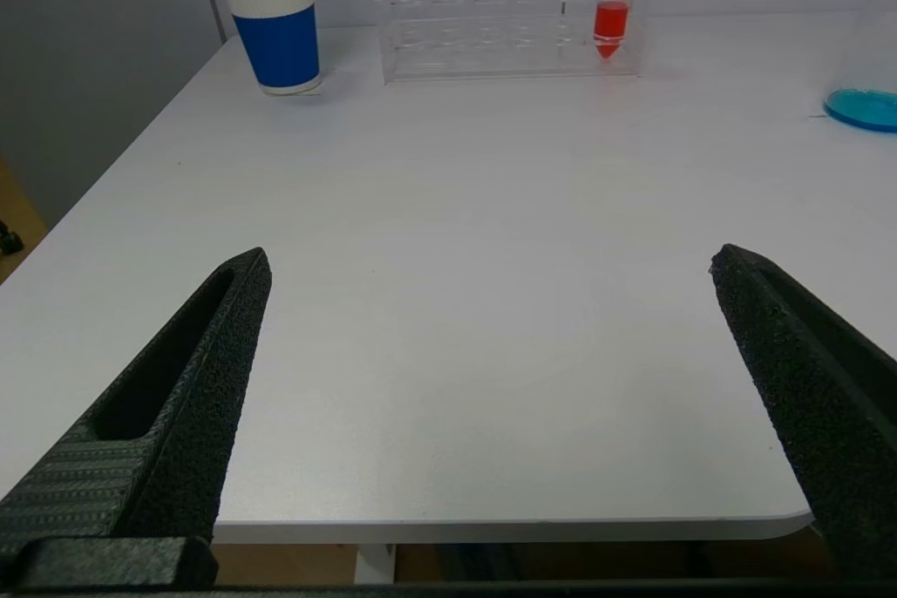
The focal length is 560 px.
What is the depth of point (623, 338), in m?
0.275
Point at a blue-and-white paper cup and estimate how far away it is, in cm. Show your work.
Location: (271, 2)
Edge pixels: (240, 34), (315, 29)
Size in pixels = sqrt((315 - 240)^2 + (34 - 29)^2) = 75 px
Real size ≈ 6.5 cm
Depth = focal length * real size / size in pixels = 560 * 6.5 / 75 = 48.5 cm
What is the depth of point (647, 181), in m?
0.375
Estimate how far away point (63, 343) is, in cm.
29.2
